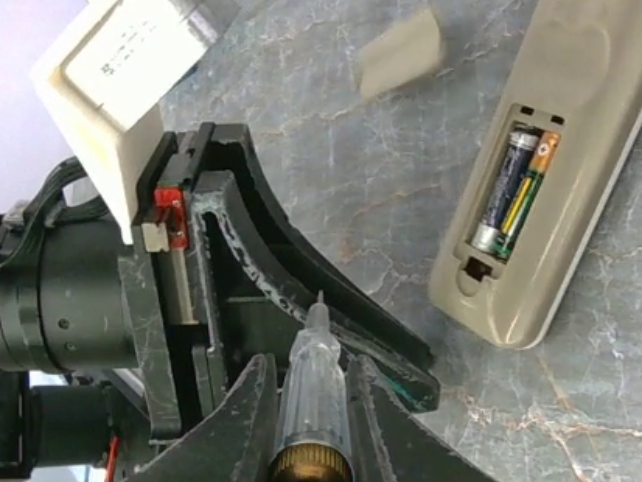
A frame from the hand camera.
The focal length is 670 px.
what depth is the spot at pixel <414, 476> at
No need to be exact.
8 centimetres.

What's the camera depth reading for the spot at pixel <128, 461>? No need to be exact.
49 centimetres.

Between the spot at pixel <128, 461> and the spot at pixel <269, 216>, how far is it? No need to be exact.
33 centimetres.

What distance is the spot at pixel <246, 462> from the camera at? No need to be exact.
9 centimetres.

